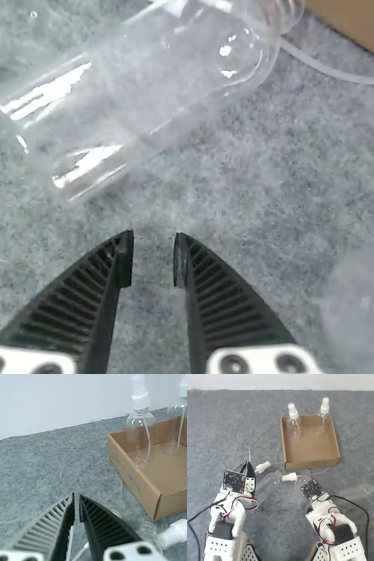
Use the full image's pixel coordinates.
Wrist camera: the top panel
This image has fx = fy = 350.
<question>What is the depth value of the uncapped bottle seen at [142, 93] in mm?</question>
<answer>147</answer>
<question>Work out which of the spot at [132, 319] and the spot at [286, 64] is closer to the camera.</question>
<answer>spot at [132, 319]</answer>
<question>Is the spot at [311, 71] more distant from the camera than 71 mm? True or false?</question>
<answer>true</answer>
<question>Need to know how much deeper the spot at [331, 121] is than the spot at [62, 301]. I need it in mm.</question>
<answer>67</answer>
